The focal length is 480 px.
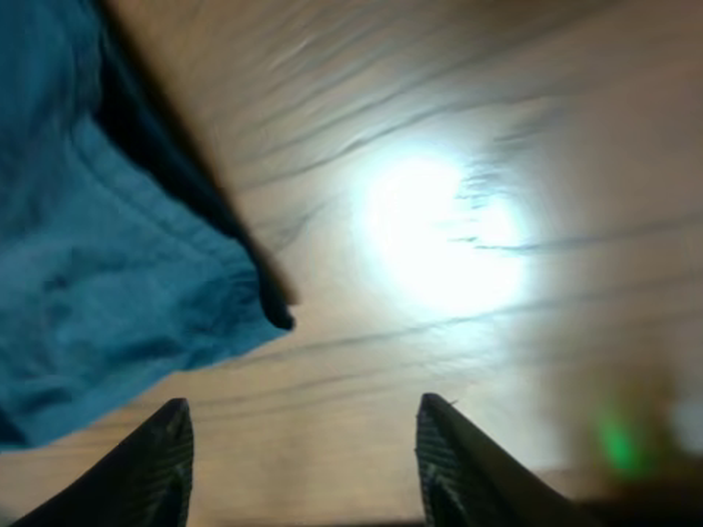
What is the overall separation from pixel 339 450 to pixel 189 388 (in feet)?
0.27

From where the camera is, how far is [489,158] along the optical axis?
145mm

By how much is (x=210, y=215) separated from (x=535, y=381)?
14.1cm

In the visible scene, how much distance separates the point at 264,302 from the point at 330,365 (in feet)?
0.15

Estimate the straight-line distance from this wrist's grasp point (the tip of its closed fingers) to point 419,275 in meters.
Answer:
0.09

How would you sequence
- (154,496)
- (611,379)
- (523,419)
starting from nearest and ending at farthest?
(154,496), (611,379), (523,419)

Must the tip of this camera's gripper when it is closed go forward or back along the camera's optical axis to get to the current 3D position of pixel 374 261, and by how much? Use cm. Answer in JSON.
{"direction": "forward", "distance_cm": 7.8}

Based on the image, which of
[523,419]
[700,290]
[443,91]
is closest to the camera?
[443,91]

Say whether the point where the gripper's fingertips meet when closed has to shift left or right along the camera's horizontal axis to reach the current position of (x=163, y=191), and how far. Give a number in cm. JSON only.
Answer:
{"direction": "left", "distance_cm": 5.7}

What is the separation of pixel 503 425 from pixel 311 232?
0.400 feet

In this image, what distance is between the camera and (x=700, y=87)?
0.417 ft

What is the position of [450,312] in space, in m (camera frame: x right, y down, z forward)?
(0.036, 0.018, 0.181)

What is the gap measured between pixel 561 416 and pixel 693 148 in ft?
0.38

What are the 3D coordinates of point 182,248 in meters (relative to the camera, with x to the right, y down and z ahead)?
(-0.066, -0.006, 0.178)

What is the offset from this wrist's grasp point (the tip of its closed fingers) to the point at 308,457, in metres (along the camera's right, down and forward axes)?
(-0.013, 0.070, 0.160)

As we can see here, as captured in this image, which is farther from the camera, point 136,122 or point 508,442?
point 508,442

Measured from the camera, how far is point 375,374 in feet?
0.68

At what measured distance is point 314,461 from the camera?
256 millimetres

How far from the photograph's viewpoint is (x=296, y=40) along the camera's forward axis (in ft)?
0.43

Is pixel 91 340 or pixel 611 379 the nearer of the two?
pixel 611 379

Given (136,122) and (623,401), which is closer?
(136,122)

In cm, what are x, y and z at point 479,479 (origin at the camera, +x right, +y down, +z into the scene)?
(1.7, 2.9, 6.6)

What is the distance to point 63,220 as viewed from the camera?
17.6cm

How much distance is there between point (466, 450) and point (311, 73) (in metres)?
0.11

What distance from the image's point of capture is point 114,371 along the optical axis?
226 millimetres

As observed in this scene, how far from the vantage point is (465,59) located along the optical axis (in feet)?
0.43

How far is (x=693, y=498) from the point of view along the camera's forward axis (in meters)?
0.22
